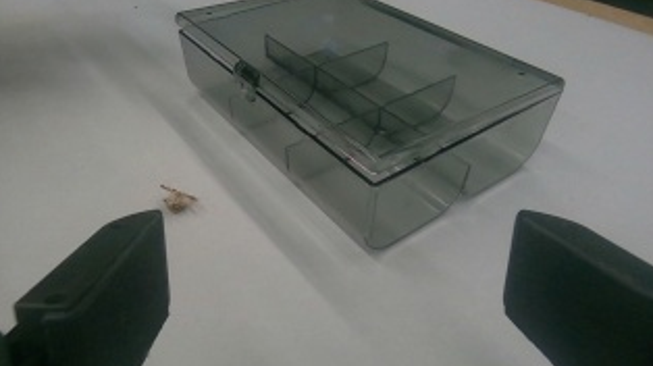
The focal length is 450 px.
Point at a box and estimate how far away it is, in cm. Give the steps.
Pixel: (394, 115)
Opposite edges: (181, 43), (501, 178)
Apparent size = sqrt((501 - 181)^2 + (178 - 43)^2) = 347 px
Real size: about 19.7 cm
Depth = focal length * real size / apparent size = 450 * 19.7 / 347 = 25.5 cm
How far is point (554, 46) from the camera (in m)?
0.353
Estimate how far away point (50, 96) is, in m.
0.310
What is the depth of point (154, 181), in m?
0.241
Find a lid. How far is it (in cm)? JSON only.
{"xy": [437, 86], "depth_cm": 26.0}
